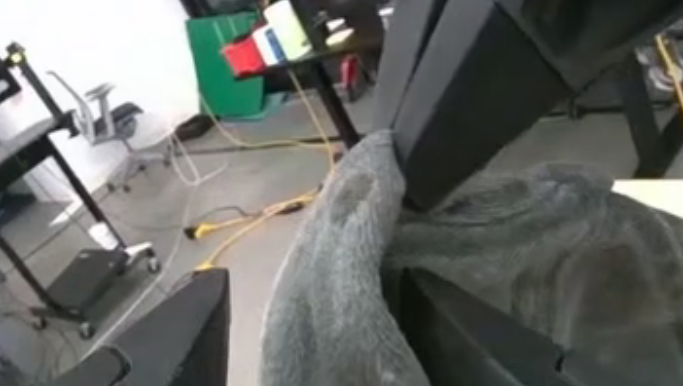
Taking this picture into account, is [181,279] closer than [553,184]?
No

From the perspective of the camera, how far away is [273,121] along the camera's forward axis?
4.515 m

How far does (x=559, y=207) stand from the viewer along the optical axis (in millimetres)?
126

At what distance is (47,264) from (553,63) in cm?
418.8

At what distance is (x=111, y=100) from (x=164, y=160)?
63.2 centimetres

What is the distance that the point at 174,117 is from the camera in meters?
4.989

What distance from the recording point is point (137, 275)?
3.277 meters

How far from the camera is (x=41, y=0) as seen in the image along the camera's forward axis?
4236 millimetres

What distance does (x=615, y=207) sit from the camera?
0.128m

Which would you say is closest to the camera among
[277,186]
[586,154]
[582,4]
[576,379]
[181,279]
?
[576,379]

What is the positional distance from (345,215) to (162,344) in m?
0.044

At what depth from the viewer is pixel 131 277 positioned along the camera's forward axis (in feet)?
10.821

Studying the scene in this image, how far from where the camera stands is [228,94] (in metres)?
4.884

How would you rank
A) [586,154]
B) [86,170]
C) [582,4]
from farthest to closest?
1. [86,170]
2. [586,154]
3. [582,4]

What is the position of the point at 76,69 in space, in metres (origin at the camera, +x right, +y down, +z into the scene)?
(-1.981, -0.923, 4.481)

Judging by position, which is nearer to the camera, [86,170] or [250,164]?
[250,164]

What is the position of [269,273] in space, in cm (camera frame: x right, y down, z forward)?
(-32.2, 35.3, 274.0)

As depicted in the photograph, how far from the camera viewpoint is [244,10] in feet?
15.580

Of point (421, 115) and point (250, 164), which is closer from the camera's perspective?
point (421, 115)

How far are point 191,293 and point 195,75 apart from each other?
5.132m

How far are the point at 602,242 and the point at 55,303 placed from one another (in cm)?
333.8

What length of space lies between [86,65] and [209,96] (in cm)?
97.5

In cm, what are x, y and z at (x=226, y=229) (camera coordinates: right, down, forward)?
(-62.0, 19.3, 331.6)
